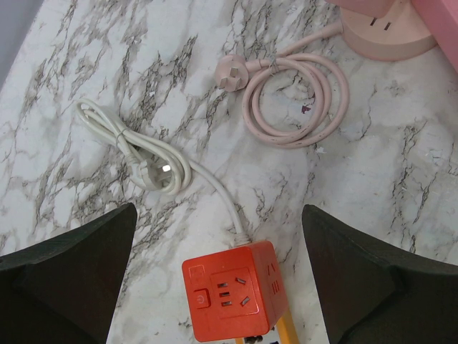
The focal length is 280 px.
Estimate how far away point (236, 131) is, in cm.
31.1
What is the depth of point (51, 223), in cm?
39.9
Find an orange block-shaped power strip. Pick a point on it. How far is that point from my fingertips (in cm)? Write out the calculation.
Where the fingertips would meet: at (218, 211), depth ≈ 14.9 cm
Orange block-shaped power strip: at (236, 293), depth ≈ 19.5 cm
Forward = object depth - fingertip depth = 19.5 - 14.9 = 4.6 cm
Right of the fingertips ≈ 1.0 cm
Down from the fingertips ≈ 6.3 cm
Total distance = √(forward² + right² + down²) = √(4.6² + 1.0² + 6.3²) = 7.9 cm
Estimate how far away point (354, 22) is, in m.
0.25
